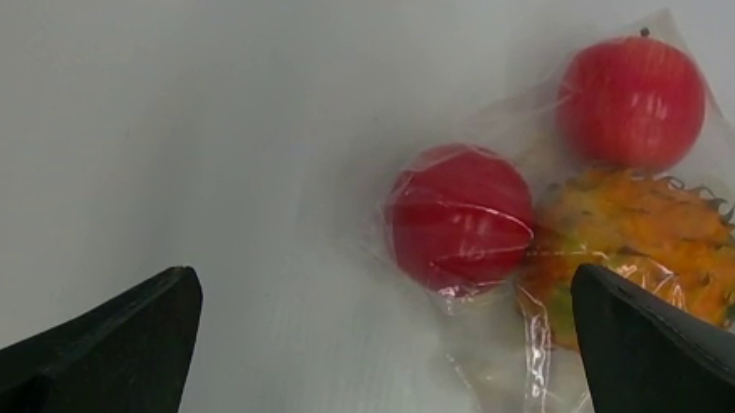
Pulling the pineapple at (660, 232) to centre it in the picture: is the trailing edge its left or right side?
Answer: right
If someone blew on the red fruit at (633, 93) from the side facing the middle of the photo, which way would it drift in the image, right or left?
Answer: right
